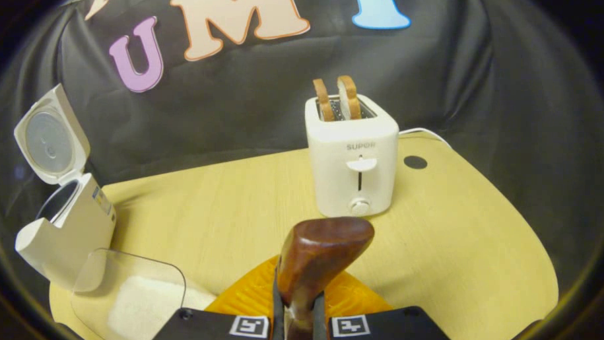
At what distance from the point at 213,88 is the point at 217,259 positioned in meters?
0.52

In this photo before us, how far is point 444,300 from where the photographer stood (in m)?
0.17

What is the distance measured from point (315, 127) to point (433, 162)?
323 mm

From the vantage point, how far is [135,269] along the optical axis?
260mm

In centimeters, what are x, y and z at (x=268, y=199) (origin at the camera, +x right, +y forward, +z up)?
(-6.6, 40.7, -6.6)

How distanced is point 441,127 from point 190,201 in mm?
749

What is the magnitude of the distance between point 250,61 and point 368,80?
1.076 ft

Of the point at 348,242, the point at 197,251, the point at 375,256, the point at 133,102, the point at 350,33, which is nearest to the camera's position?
the point at 348,242

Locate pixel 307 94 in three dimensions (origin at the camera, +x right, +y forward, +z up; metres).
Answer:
(0.015, 0.561, 0.239)

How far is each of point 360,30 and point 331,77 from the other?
0.600 ft

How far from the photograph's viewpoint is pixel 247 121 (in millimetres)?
607

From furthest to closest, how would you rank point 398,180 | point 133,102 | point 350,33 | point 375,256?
point 133,102 → point 350,33 → point 398,180 → point 375,256

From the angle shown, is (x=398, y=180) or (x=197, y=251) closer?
(x=197, y=251)

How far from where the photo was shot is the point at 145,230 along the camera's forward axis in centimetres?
35.8

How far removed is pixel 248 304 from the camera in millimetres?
80

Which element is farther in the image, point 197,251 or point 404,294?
point 197,251

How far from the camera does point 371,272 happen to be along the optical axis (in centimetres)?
24.4

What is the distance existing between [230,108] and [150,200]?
0.37 m

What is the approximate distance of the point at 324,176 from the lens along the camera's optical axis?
0.944ft

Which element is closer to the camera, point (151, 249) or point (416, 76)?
point (151, 249)

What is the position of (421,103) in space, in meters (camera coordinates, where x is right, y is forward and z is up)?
(0.353, 0.526, 0.224)

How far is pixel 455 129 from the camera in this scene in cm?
55.2

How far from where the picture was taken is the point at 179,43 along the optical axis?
44.7 centimetres
